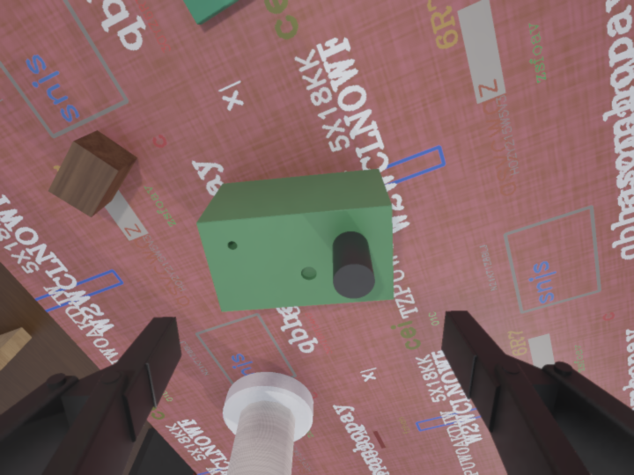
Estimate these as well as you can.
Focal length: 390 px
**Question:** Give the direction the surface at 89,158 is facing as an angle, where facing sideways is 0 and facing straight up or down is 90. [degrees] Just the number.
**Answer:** 89

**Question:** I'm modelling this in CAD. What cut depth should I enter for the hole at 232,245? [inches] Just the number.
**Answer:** 0.2

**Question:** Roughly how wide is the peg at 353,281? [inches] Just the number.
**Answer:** 0.9

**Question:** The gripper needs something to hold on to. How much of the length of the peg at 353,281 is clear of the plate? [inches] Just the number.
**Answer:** 1.4

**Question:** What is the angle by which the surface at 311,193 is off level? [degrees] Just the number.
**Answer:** 90

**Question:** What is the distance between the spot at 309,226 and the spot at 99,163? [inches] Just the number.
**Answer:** 5.8

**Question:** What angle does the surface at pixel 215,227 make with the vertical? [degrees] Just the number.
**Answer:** 90

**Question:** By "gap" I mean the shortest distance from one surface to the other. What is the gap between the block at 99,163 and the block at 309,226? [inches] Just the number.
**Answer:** 2.5

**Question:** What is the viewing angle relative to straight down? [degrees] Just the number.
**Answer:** 28

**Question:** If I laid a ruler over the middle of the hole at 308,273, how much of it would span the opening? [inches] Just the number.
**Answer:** 0.4

